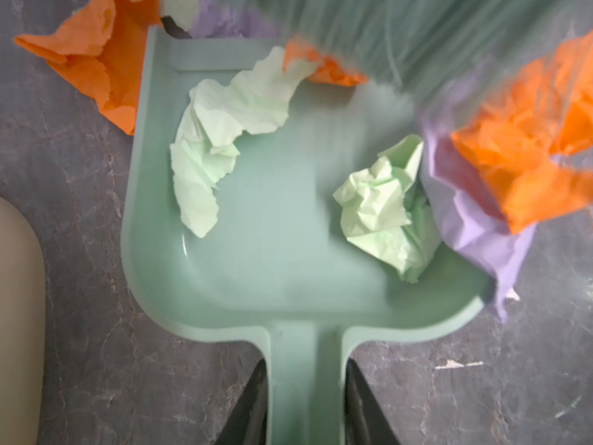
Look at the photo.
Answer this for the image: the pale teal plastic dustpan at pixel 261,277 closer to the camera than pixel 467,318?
nope

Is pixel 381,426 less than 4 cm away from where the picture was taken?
nope

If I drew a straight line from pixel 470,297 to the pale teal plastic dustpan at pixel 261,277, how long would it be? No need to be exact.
That's roughly 8 cm.

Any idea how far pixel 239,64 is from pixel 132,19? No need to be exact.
About 5 cm apart.

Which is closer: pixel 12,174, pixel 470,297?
The closer one is pixel 470,297.

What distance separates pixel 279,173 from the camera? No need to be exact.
It's about 12 cm away.

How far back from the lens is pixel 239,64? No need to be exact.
It's about 12 cm away.

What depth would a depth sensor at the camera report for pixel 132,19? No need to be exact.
It's roughly 12 cm from the lens.

